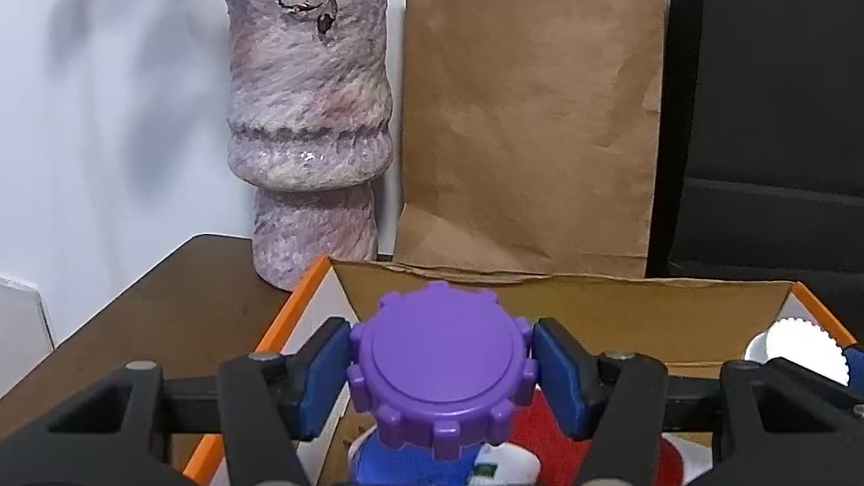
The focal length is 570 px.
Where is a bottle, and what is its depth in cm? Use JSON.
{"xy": [444, 369], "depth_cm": 13.6}
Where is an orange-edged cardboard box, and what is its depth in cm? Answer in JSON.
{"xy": [296, 316], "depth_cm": 29.2}
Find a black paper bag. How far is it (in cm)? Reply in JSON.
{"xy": [818, 111], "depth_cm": 33.7}
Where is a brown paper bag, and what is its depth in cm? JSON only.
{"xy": [531, 119], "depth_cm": 41.5}
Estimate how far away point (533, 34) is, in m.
0.405
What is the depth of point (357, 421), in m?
0.305
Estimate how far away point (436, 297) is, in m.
0.154
